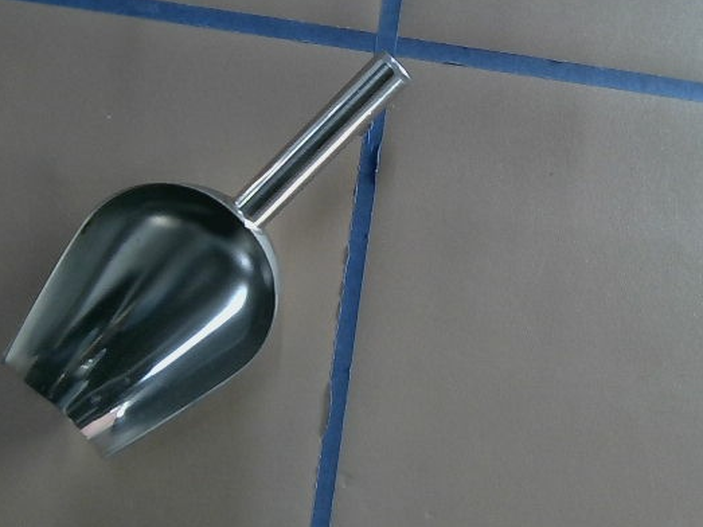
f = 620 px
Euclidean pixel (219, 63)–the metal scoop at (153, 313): 0.129 m
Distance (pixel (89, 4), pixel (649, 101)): 0.290 m
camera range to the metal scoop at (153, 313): 0.299 m
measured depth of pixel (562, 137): 0.318 m
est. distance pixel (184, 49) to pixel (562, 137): 0.198 m
